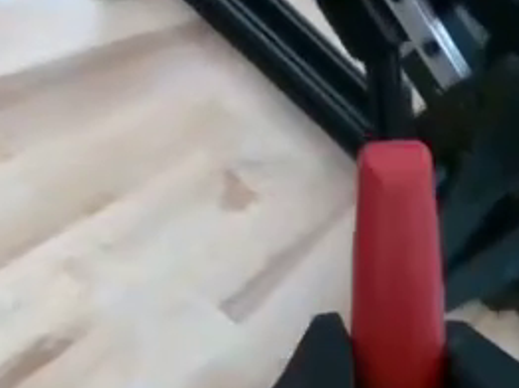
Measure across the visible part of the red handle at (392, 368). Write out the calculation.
Real span ≈ 1.2 cm
Endpoints: (357, 368), (442, 368)
Span in pixels = 442 − 357 = 85 px
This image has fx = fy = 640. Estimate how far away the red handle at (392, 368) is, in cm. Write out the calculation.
Depth = focal length × real span / span in pixels = 640 × 1.2 / 85 = 9.0 cm
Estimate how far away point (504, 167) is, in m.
0.18
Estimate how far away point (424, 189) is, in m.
0.09
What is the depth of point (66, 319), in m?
0.27
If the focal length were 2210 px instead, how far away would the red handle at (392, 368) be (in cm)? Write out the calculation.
Depth = focal length × real span / span in pixels = 2210 × 1.2 / 85 = 31.2 cm
